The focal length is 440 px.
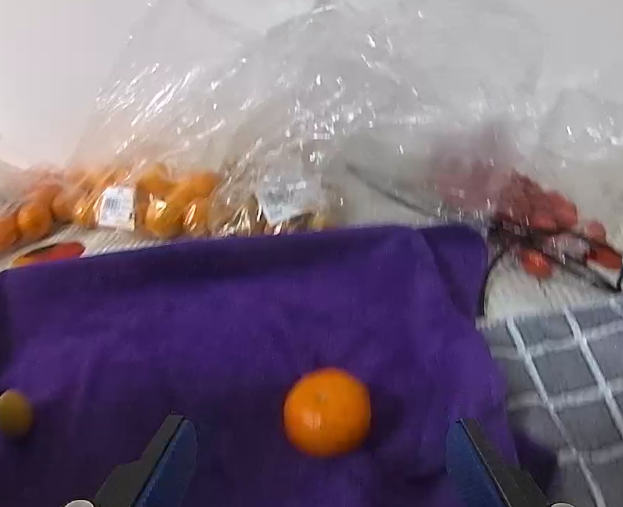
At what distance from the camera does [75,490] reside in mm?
179

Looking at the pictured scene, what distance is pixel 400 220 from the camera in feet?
1.09

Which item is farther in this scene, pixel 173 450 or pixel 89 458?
pixel 89 458

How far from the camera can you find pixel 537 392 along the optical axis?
0.21 metres

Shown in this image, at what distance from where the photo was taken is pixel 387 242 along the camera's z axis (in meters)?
0.29

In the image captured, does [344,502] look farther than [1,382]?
No

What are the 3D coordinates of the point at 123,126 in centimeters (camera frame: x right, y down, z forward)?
(-17.0, -12.0, 36.8)

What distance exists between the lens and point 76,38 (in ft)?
1.24

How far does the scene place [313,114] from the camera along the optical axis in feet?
1.03

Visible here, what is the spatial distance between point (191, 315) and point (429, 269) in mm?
155

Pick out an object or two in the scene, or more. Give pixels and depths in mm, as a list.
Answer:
- orange (326,412): 181 mm

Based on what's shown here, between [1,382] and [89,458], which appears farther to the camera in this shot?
[1,382]

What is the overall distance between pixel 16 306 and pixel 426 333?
11.60 inches

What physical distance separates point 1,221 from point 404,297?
401mm

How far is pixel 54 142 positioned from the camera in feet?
1.44

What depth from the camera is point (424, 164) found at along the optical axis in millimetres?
298

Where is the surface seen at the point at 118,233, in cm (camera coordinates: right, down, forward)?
(-18.2, -2.3, 39.0)

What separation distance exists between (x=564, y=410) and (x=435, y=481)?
0.09 meters
